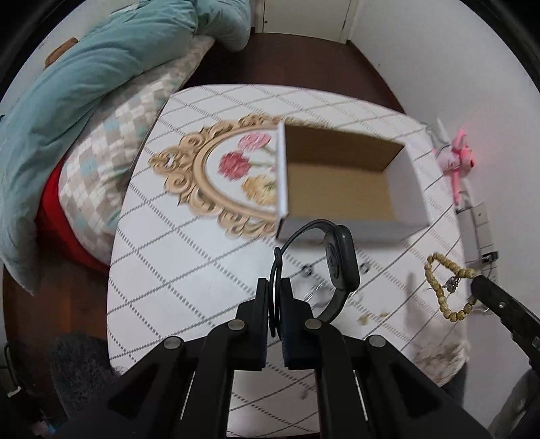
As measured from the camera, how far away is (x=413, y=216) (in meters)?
0.218

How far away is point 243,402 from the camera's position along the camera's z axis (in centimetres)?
17.5

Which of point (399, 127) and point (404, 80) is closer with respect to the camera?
point (399, 127)

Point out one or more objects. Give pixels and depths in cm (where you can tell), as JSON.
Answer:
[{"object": "open white cardboard box", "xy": [341, 182], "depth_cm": 27.3}, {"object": "black wristwatch", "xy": [341, 261], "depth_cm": 10.8}, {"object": "blurred chain", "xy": [314, 290]}, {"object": "white tablecloth", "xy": [189, 256], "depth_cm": 22.7}, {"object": "teal duvet", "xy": [67, 91]}]

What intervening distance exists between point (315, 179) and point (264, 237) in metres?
0.107

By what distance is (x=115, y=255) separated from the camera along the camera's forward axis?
217 mm

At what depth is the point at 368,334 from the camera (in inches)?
8.26

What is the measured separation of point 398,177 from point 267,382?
12.41 inches

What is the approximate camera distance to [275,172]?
0.893 feet

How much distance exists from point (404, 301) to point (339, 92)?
4.231ft

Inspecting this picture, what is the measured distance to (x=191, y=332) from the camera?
0.199 metres

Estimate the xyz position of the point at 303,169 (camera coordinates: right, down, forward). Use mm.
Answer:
(45, -81, 274)

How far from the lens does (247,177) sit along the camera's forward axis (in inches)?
10.50

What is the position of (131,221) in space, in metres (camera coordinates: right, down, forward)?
(-0.190, -0.010, 0.234)

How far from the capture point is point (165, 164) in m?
0.266

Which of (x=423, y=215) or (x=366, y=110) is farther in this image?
(x=366, y=110)

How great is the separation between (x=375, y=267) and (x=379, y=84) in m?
1.607
